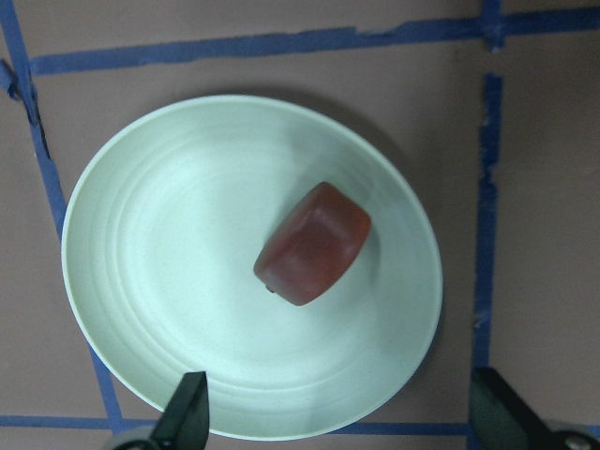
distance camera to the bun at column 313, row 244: 19 centimetres
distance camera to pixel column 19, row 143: 23 centimetres
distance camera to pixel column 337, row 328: 24 centimetres
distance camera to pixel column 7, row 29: 21 centimetres
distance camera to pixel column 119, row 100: 21 centimetres
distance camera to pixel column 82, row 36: 20 centimetres
